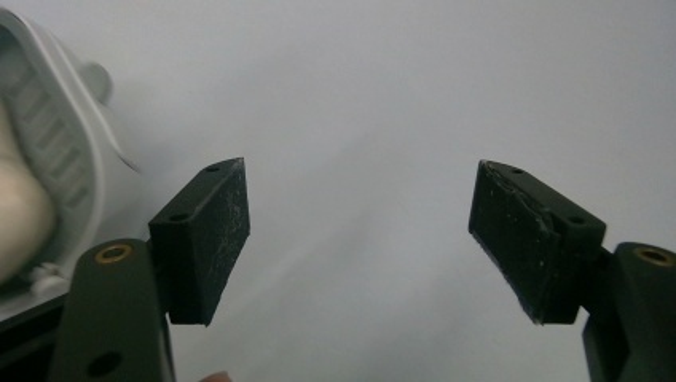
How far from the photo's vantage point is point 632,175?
0.685 feet

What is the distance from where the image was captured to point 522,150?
0.21 meters

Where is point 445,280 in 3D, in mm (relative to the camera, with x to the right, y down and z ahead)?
(55, 46, 178)

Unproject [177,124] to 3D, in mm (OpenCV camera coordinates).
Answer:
(-92, -38, 198)

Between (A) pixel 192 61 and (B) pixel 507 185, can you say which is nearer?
(B) pixel 507 185

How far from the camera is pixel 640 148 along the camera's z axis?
216mm

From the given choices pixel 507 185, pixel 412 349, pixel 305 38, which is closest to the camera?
pixel 507 185

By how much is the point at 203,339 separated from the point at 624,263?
159mm

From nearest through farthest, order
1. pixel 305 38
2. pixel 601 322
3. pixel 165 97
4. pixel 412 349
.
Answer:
pixel 601 322 → pixel 412 349 → pixel 165 97 → pixel 305 38

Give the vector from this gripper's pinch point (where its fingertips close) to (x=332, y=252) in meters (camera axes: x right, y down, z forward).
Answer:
(-0.008, 0.036, 0.071)

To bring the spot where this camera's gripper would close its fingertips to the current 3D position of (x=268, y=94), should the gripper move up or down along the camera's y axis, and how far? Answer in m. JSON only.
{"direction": "up", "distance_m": 0.054}

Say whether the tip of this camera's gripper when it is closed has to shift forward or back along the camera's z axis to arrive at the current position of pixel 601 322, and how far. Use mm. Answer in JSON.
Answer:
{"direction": "back", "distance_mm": 38}

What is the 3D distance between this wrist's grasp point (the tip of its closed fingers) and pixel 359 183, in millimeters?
86

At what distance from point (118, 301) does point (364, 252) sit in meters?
0.13

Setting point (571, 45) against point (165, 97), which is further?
point (571, 45)

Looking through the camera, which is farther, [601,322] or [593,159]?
[593,159]

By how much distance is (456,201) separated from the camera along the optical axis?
0.19 metres

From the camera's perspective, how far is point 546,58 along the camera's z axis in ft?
0.78

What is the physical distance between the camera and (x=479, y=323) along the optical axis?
17.1 centimetres

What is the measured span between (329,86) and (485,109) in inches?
3.92

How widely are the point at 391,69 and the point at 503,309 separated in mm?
156

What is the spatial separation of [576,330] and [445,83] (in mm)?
157

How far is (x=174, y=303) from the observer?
0.256 ft

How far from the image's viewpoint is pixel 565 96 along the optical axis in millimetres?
227

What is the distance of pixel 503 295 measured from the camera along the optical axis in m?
0.18

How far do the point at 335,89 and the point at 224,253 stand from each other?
0.15m

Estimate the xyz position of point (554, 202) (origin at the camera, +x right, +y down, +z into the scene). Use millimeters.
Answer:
(51, 3, 81)
